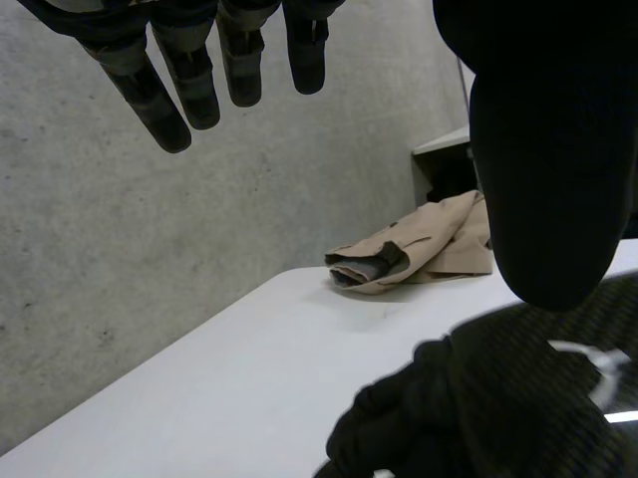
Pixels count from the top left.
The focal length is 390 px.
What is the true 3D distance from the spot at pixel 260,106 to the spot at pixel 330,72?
38.3 centimeters

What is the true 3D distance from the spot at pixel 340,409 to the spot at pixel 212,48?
79.2 centimeters

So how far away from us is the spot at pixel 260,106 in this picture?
96.9 centimeters

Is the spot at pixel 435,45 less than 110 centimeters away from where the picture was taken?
no

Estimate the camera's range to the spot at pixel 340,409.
39.8 centimeters

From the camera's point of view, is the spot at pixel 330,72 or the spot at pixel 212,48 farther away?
the spot at pixel 330,72

